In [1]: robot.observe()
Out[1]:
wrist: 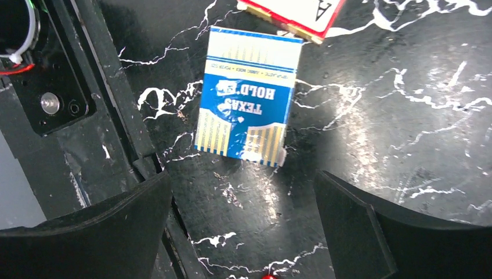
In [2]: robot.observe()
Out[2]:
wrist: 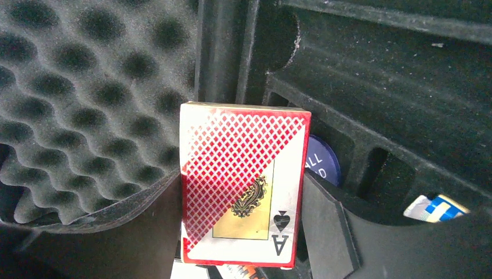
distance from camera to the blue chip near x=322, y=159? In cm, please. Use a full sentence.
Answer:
The z-distance from the camera to the blue chip near x=322, y=159 is 15.1 cm.
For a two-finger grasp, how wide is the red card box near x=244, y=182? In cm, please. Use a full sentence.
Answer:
The physical width of the red card box near x=244, y=182 comes out to 6.1 cm.
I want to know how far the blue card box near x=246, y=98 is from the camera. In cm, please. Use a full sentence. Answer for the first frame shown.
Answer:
Along the camera's viewing axis, the blue card box near x=246, y=98 is 18.0 cm out.
